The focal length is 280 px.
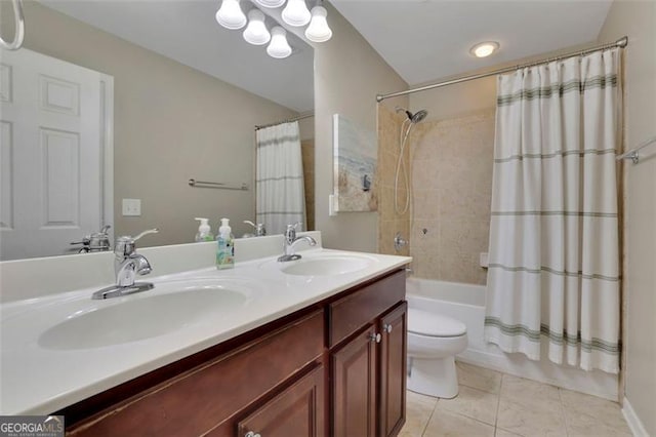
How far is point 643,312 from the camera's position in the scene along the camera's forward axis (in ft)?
4.17

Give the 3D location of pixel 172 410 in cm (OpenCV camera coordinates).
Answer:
(-25, 31, 45)

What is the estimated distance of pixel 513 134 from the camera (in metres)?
1.81

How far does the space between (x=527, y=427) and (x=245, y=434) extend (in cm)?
154

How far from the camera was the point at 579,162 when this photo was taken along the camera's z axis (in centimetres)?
163

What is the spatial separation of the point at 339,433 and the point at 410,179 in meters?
2.18

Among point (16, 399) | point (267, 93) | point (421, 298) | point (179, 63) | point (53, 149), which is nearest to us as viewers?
point (16, 399)

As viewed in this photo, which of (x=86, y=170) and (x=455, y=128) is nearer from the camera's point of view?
(x=86, y=170)

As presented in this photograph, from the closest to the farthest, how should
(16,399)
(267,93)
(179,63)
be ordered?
(16,399), (179,63), (267,93)

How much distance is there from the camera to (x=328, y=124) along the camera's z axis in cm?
164

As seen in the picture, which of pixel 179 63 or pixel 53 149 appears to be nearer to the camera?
pixel 53 149

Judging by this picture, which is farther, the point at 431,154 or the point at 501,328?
the point at 431,154

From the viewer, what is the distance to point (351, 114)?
181 centimetres

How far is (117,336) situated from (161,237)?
1.21 feet

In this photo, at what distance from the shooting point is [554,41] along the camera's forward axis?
194 centimetres

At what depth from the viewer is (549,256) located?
5.65 feet

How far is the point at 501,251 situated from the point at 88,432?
2.05 m

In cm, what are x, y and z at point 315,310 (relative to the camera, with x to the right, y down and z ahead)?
(-3, 25, 75)

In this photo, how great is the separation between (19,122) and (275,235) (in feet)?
2.92

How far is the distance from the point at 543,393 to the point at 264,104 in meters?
2.25

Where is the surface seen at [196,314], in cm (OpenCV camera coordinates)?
(-36, 26, 76)

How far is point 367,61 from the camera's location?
6.55 feet

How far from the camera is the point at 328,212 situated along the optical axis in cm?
165
